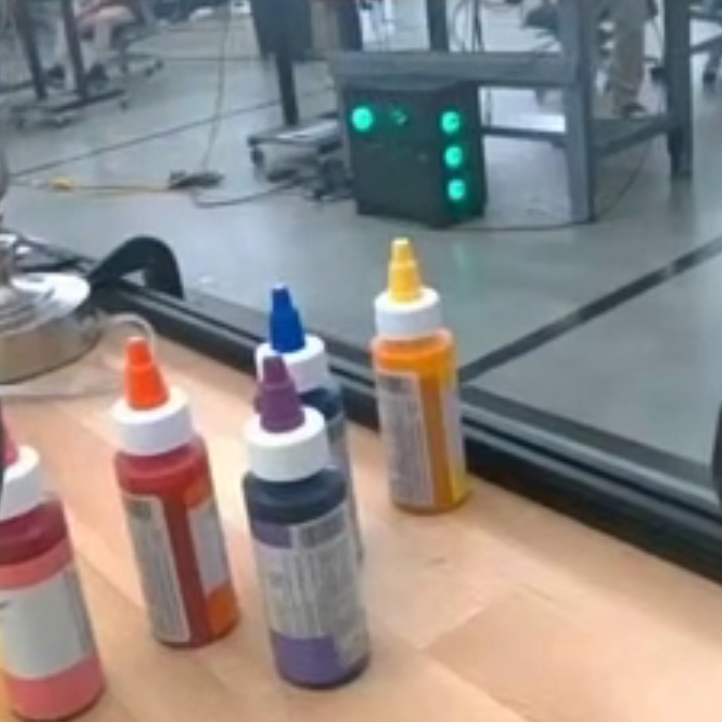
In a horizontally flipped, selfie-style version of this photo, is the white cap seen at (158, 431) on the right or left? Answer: right
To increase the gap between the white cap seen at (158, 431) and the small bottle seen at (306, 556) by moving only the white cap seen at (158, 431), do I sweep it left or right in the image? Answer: left
